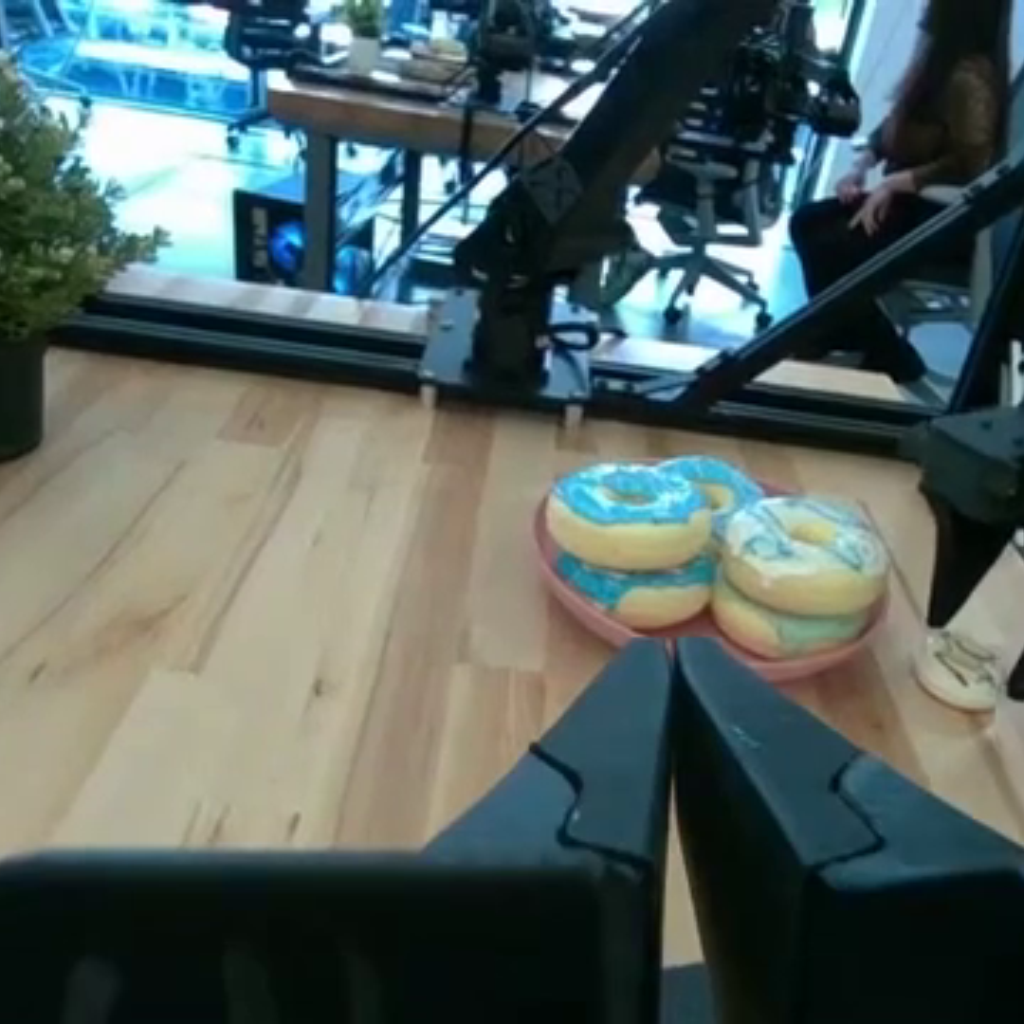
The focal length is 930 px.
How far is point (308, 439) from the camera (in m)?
0.626
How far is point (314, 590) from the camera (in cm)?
48.9
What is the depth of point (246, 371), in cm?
70.3
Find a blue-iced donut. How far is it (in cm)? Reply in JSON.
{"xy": [627, 513], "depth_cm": 46.7}
